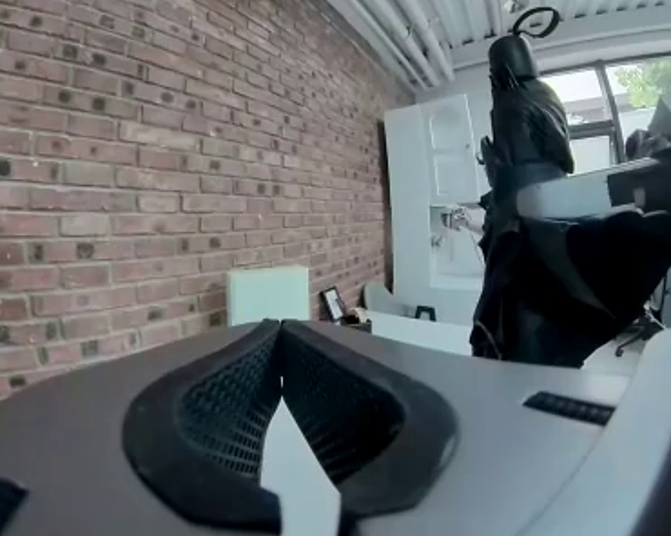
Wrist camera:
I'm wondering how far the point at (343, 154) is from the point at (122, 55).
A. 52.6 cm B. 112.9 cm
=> B. 112.9 cm
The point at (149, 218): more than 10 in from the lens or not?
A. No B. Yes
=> B. Yes
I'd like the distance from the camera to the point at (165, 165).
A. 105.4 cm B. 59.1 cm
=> B. 59.1 cm
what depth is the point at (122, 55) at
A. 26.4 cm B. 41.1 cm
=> B. 41.1 cm
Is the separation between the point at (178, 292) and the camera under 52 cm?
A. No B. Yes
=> A. No
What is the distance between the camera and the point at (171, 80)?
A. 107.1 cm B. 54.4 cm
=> B. 54.4 cm
